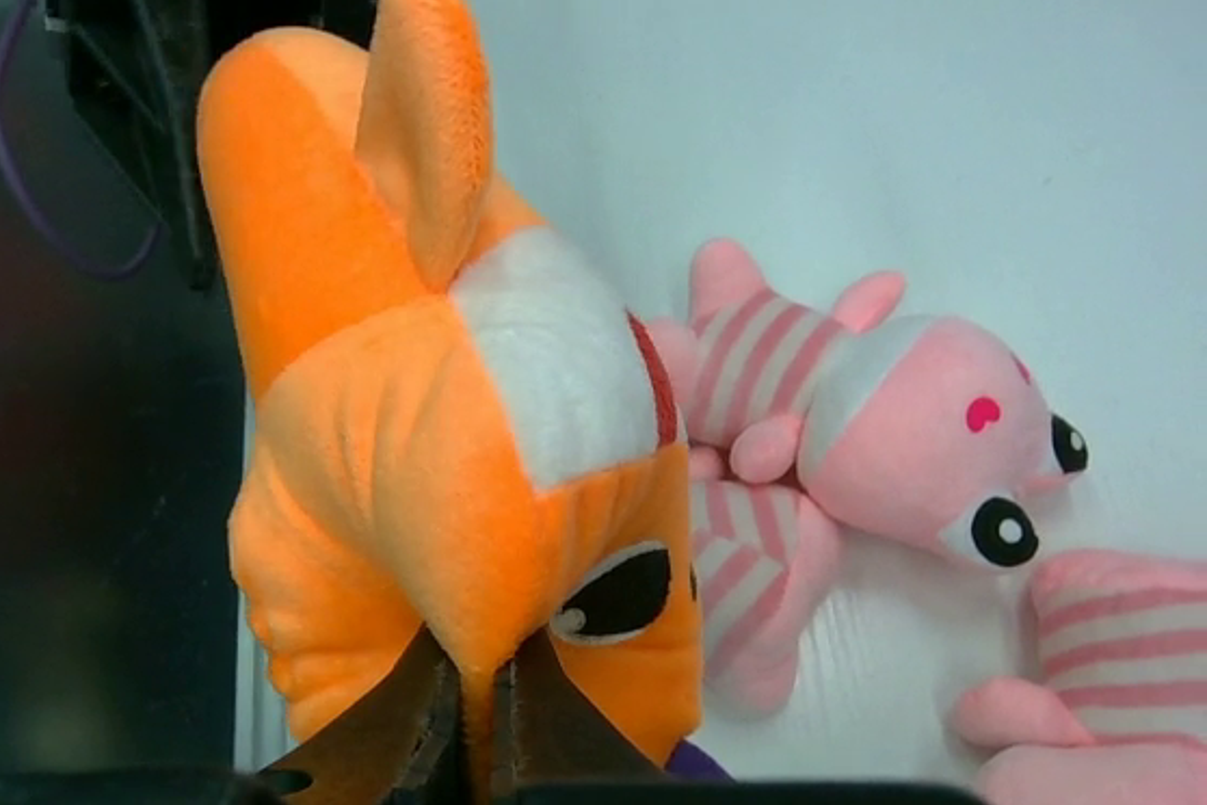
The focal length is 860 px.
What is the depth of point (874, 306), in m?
0.401
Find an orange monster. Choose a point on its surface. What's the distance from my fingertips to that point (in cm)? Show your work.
Where the fingertips would meet: pixel (489, 619), depth ≈ 14.9 cm
Orange monster: pixel (468, 468), depth ≈ 11.6 cm
Ahead = object depth − fingertip depth = 11.6 − 14.9 = -3.3 cm
Right of the fingertips ≈ -0.2 cm
Down from the fingertips ≈ -2.5 cm
Distance = √(ahead² + right² + down²) = √((-3.3)² + (-0.2)² + (-2.5)²) = 4.1 cm
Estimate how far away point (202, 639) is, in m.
0.473
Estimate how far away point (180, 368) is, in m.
0.540
